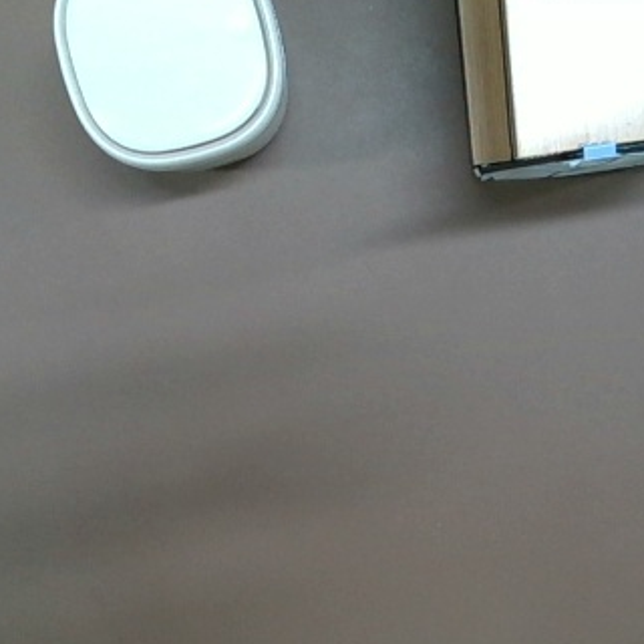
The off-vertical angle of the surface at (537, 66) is 90 deg.
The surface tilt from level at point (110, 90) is 2 deg.
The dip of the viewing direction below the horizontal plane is 80 deg.
